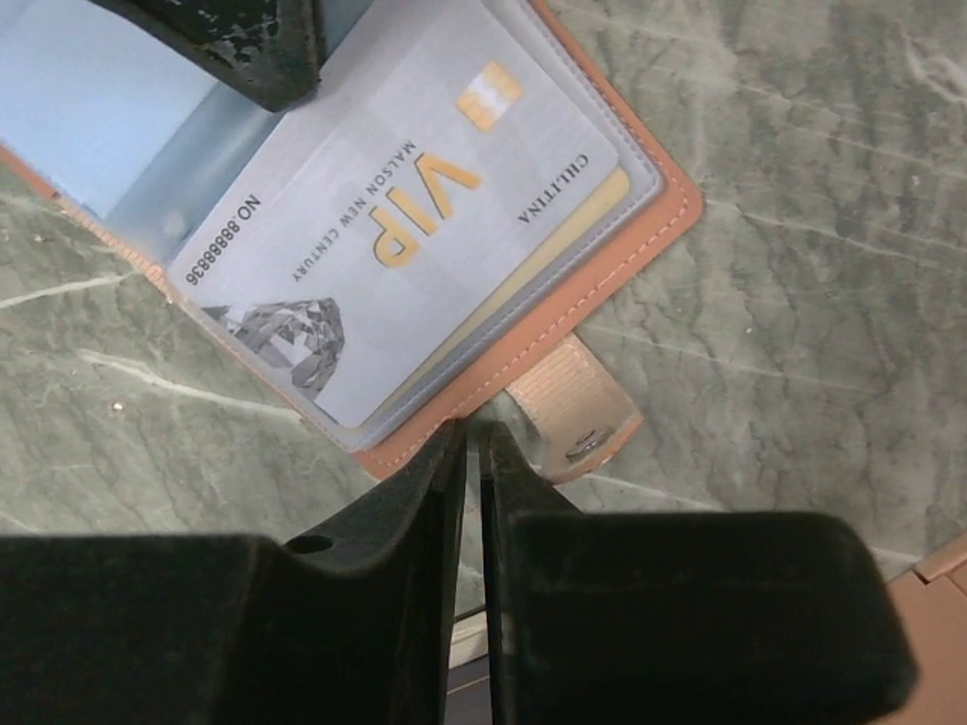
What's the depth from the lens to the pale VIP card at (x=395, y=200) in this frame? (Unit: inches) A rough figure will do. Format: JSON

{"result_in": 5}

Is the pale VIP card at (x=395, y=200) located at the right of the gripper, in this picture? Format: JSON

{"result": false}

